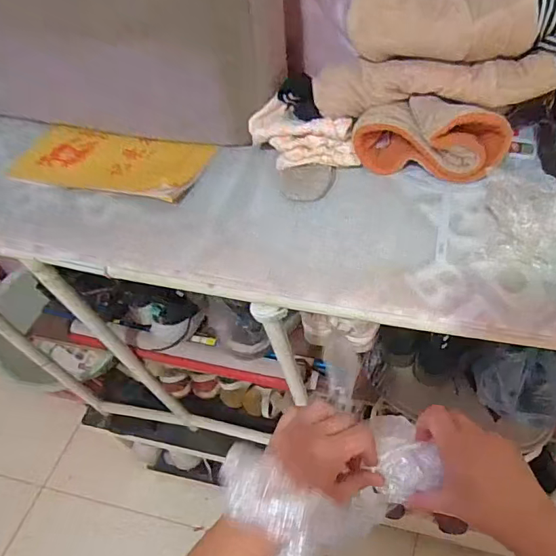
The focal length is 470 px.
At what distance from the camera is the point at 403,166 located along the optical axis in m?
0.638

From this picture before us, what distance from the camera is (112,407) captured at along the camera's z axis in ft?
4.152

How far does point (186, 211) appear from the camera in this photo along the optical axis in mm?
649

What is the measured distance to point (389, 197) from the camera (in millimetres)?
621

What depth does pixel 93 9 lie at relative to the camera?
658mm

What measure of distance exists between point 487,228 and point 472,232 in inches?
0.77

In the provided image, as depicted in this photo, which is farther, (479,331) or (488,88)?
(488,88)

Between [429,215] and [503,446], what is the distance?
0.316 metres

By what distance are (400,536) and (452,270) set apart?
108.0cm

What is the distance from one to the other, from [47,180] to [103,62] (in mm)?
166

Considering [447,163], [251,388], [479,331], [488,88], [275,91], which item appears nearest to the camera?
[479,331]

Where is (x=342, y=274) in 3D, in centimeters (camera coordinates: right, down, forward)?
(7.9, -0.2, 55.5)

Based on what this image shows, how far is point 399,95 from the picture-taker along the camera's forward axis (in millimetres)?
600

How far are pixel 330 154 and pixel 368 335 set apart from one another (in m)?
0.343

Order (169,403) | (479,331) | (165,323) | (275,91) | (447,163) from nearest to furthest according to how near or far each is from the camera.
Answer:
1. (479,331)
2. (447,163)
3. (275,91)
4. (165,323)
5. (169,403)

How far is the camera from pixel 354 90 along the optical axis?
61.5cm

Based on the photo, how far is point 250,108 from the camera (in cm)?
67.3

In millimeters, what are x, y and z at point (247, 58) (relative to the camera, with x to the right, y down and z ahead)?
(-27, -260, 639)

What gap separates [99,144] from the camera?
759 millimetres

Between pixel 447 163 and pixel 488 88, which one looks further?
pixel 447 163

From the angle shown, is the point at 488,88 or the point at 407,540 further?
the point at 407,540

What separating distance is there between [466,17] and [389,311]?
0.325 metres

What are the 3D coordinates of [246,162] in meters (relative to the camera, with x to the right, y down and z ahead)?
(-0.034, -0.153, 0.701)
